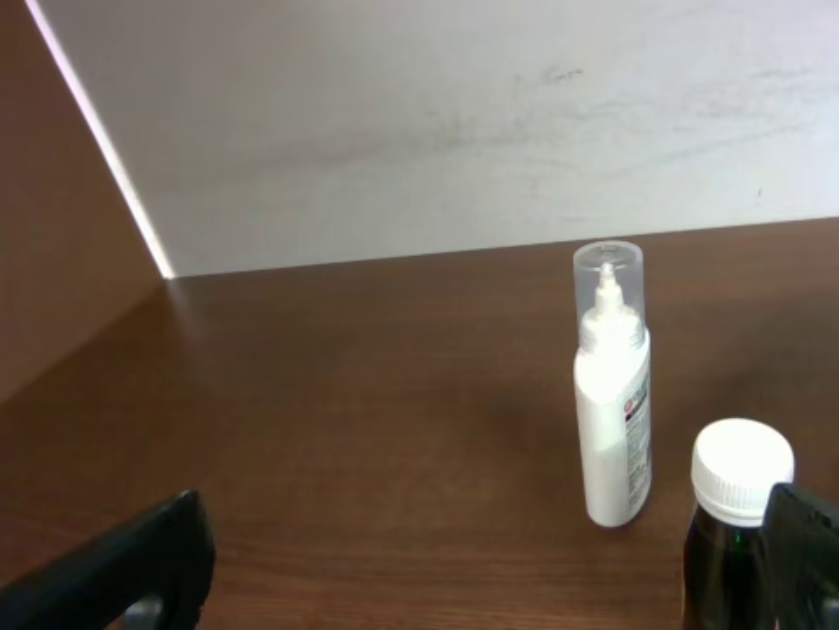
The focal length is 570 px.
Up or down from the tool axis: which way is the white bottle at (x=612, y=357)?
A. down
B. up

A. down

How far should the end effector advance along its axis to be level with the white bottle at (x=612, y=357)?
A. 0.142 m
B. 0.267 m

A. 0.142 m

